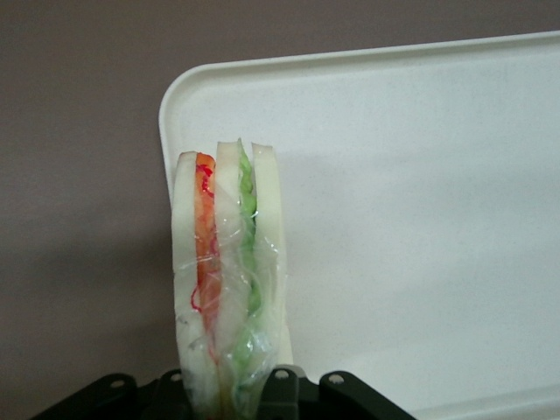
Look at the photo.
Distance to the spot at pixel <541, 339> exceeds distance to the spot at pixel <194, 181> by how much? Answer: 116 mm
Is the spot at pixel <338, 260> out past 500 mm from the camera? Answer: No
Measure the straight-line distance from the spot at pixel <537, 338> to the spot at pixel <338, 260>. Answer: 159 mm
